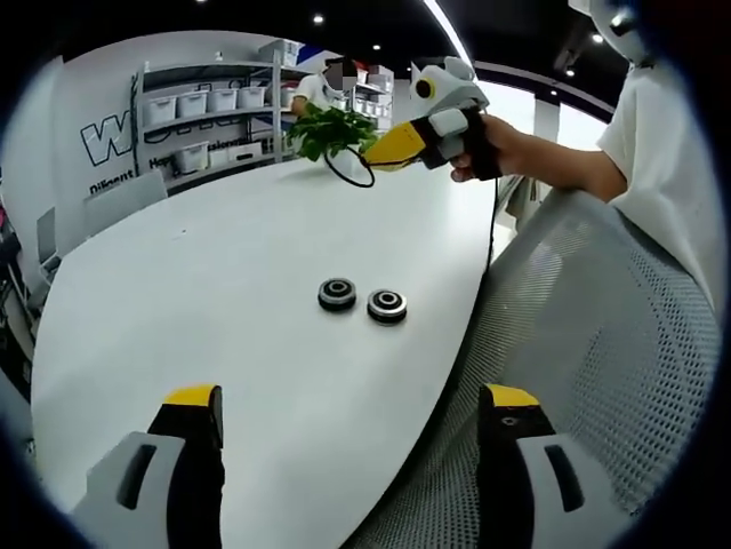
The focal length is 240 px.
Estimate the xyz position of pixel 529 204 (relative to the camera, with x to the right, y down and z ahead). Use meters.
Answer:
(0.725, -0.322, 0.815)

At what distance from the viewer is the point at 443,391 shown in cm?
20.3

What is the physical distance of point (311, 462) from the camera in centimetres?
13.3

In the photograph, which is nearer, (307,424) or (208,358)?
(307,424)

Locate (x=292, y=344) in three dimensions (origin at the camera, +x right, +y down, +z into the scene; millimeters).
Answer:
(-66, 64, 224)

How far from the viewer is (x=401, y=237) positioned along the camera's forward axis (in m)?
0.429

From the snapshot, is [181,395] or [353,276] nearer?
[181,395]

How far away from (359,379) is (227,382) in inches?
4.72

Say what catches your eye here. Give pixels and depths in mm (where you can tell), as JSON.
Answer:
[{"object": "grey mesh seat", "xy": [570, 343]}, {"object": "ring", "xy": [347, 167]}, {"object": "wheels", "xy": [338, 294], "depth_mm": 262}]

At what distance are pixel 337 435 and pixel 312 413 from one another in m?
0.027

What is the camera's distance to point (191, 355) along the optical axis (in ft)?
0.649

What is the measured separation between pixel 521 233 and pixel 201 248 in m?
0.548

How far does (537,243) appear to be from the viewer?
25.4cm

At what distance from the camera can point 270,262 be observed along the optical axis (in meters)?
0.347

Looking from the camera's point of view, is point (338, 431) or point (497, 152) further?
point (497, 152)

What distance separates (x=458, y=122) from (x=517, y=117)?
5.821 metres

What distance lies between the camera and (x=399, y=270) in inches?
13.32

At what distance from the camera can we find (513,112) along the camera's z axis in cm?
351.5
